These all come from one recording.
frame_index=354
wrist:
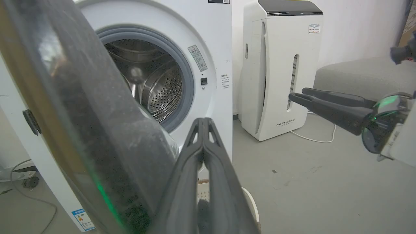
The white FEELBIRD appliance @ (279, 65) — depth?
0.771 m.
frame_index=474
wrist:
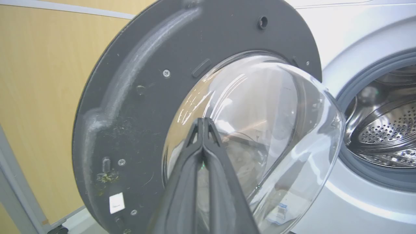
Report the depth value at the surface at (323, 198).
0.452 m.
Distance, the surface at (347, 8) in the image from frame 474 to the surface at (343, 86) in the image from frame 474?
0.168 m.
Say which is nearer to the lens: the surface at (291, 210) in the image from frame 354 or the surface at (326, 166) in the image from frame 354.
The surface at (291, 210) in the image from frame 354.
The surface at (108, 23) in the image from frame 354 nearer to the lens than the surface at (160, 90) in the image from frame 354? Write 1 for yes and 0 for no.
1
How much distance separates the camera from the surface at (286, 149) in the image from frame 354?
0.897 m.
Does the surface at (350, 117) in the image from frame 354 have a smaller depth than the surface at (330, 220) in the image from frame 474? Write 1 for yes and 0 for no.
1
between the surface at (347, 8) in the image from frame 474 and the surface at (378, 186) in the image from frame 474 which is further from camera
The surface at (378, 186) in the image from frame 474.
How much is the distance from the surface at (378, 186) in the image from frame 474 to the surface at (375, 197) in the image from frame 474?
0.036 m.
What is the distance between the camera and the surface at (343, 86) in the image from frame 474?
0.366 m.
